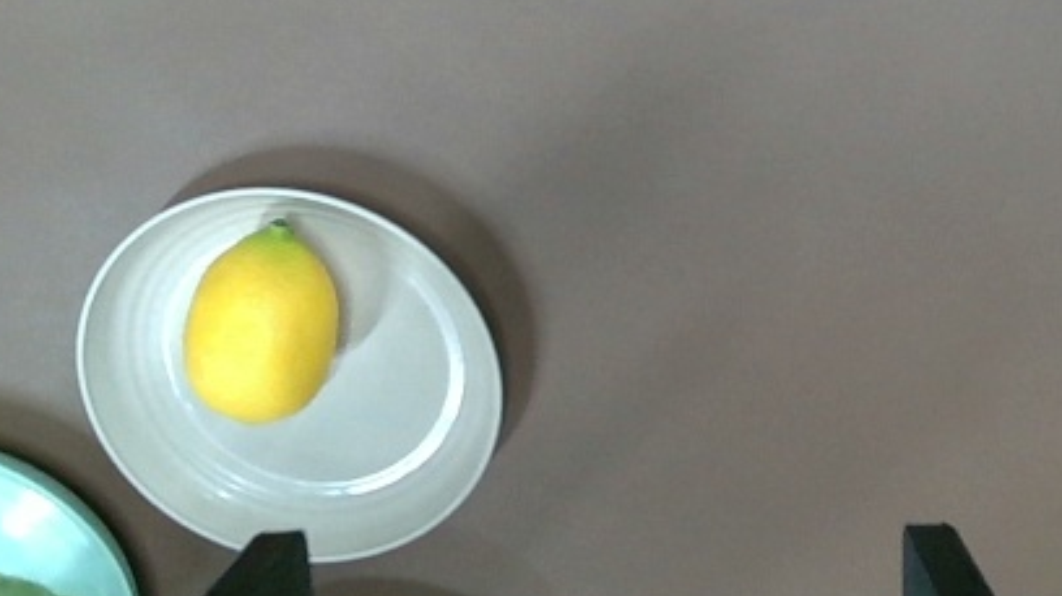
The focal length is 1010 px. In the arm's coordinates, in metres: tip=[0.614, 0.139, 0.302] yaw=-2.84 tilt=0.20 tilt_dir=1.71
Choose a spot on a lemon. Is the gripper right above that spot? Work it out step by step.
Lemon: at (261, 334)
Going straight down, the gripper lands at: (664, 100)
Gap right in the image ≈ -0.168 m
Gap up in the image ≈ -0.084 m
Image right, in the arm's axes = (cos(yaw), sin(yaw)) = (cos(-2.84), sin(-2.84)) = (-0.955, -0.297)
Image up, in the arm's axes = (-sin(yaw), cos(yaw)) = (0.297, -0.955)
Move = gap right · image right + gap up · image up = -0.168 · (-0.955, -0.297) + (-0.084) · (0.297, -0.955) = (0.135, 0.130) m
New position = tip + move = (0.614, 0.139) + (0.135, 0.130) = (0.749, 0.269) m
Length of the move = √(0.135² + 0.130²) = 0.187 m
Lined up (within 0.02 m)? 0.187 ≥ 0.02, so no
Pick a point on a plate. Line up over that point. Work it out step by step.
Plate: at (389, 451)
Going straight down, the gripper lands at: (664, 100)
Gap right in the image ≈ -0.137 m
Gap up in the image ≈ -0.172 m
Image right, in the arm's axes = (cos(yaw), sin(yaw)) = (cos(-2.84), sin(-2.84)) = (-0.955, -0.297)
Image up, in the arm's axes = (-sin(yaw), cos(yaw)) = (0.297, -0.955)
Move = gap right · image right + gap up · image up = -0.137 · (-0.955, -0.297) + (-0.172) · (0.297, -0.955) = (0.080, 0.205) m
New position = tip + move = (0.614, 0.139) + (0.080, 0.205) = (0.694, 0.344) m
Length of the move = √(0.080² + 0.205²) = 0.220 m
Lined up before moving (within 0.02 m)? 0.220 ≥ 0.02, so no
